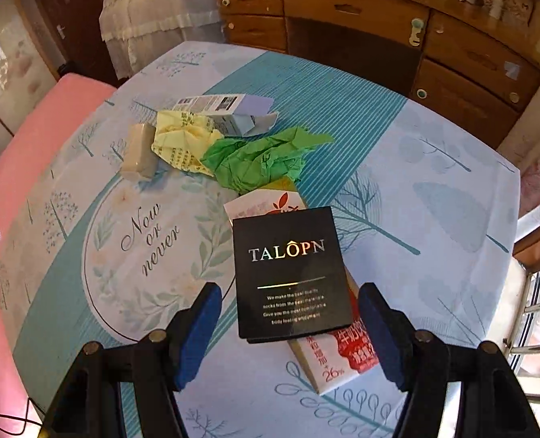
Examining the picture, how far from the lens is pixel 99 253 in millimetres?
217

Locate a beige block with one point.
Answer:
(138, 154)

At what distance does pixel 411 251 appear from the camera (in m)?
0.170

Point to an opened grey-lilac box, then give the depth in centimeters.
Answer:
(229,109), 21.4 centimeters

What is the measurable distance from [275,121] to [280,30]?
779 mm

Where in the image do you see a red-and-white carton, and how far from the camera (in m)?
(337, 358), 0.114 m

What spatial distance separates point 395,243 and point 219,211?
150mm

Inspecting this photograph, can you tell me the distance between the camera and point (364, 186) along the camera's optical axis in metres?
0.201

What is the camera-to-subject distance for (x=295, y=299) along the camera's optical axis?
0.122 metres

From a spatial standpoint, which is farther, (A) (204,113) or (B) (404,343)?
(A) (204,113)

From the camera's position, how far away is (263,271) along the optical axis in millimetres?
132

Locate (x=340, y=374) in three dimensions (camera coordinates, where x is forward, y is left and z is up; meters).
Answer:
(0.109, -0.036, -0.084)

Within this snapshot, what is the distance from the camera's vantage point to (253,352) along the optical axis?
0.159 metres

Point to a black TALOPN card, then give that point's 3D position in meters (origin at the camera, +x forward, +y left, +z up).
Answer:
[289,269], at (0.130, -0.010, -0.027)

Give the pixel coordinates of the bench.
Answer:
(17, 139)

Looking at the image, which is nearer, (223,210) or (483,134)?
(223,210)

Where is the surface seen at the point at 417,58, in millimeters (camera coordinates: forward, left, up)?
(501, -411, 469)

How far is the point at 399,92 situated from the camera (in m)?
0.641

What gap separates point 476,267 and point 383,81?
0.728 meters

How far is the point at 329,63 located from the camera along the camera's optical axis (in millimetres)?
732

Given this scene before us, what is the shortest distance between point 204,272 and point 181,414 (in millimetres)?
124

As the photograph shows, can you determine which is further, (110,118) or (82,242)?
(110,118)
